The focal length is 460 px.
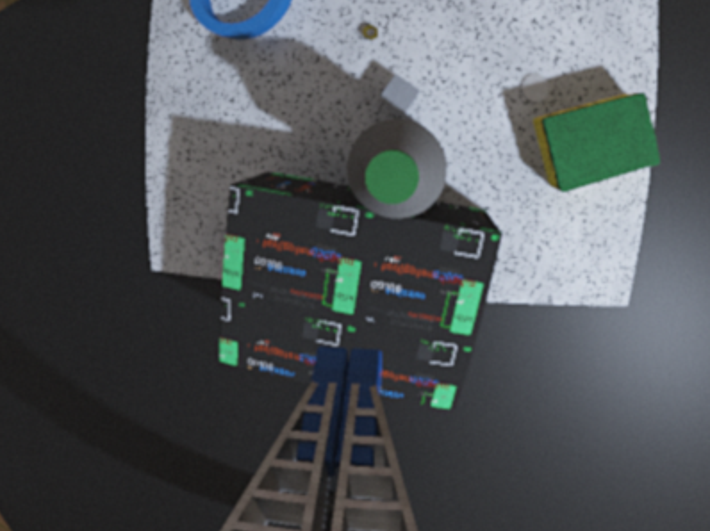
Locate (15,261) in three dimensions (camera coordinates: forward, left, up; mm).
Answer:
(513, 468, -9)

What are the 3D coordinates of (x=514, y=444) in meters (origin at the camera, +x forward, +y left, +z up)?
(0.482, -0.179, -0.211)

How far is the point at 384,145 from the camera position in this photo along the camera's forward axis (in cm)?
26.9

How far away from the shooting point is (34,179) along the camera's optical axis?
18.51 inches

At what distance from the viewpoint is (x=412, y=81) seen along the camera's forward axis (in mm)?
379

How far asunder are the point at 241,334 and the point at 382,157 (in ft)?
0.670

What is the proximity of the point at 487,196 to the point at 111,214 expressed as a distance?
1.316 feet

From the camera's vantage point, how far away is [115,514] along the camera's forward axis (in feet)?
2.118

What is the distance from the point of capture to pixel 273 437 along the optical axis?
0.523m

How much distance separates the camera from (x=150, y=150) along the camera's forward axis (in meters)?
0.435

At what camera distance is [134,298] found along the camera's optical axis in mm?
493

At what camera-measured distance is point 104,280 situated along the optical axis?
49.3 cm
